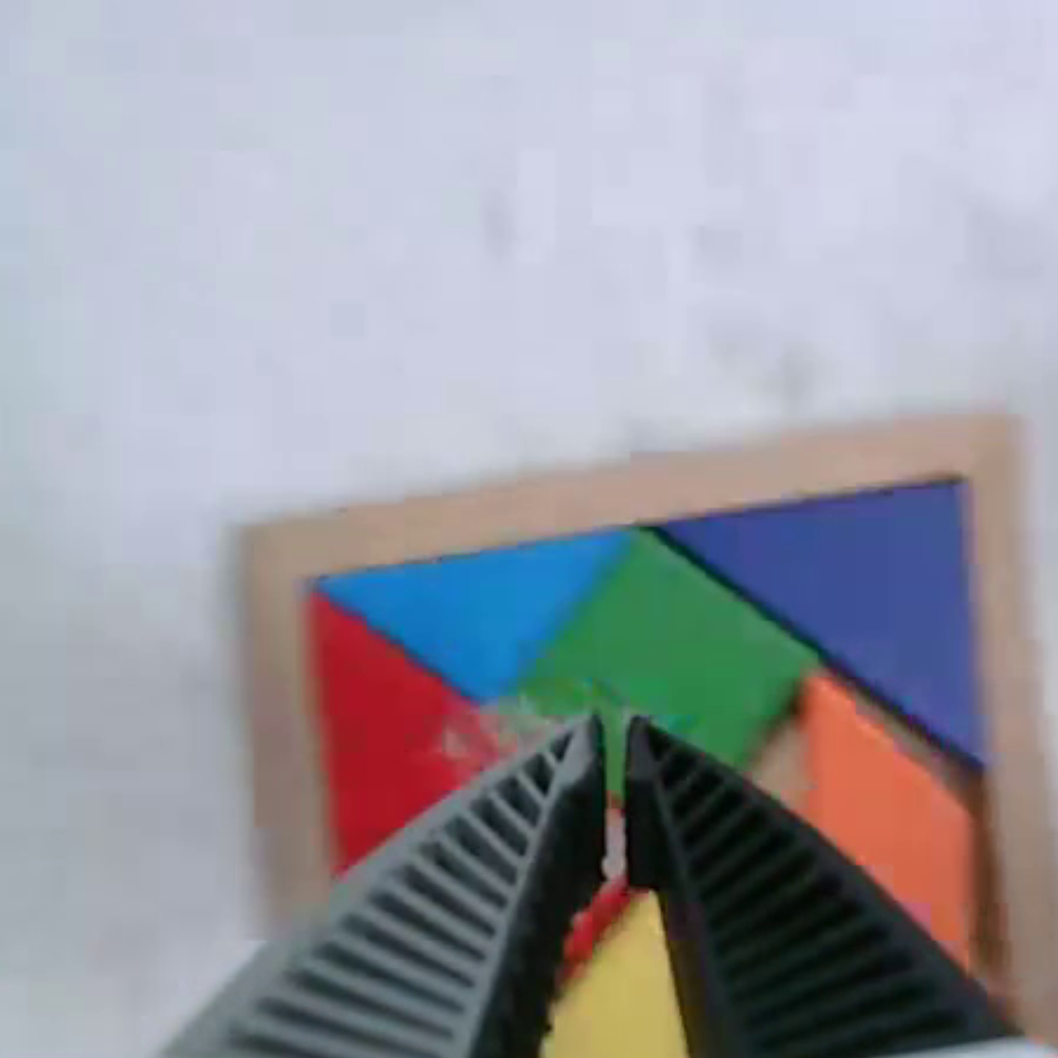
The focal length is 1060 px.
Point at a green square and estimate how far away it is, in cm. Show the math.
Pixel: (664, 645)
Edge pixels: (572, 616), (753, 751)
Size in the image = √((753 − 572)² + (751 − 616)²) = 226 px
Physical size ≈ 3.5 cm
Distance from the camera = focal length × physical size ÷ size in the image = 1060 × 3.5 ÷ 226 = 16.4 cm
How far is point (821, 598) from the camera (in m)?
0.166
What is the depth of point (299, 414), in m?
0.166
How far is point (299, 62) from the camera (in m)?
0.165
